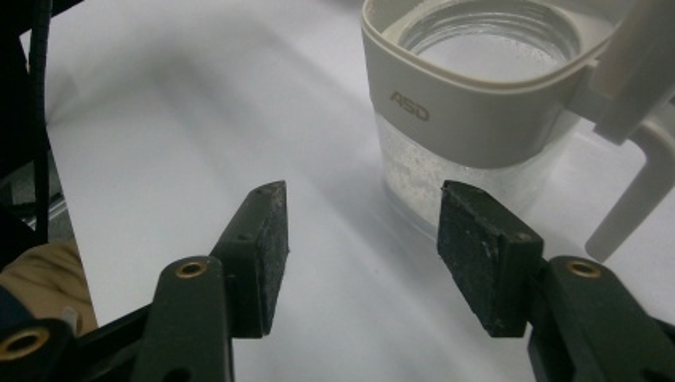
jar visible ... Yes
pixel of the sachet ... Sachet not visible
sensor-to-point 66,74 distance (centimetres) ... 34.7
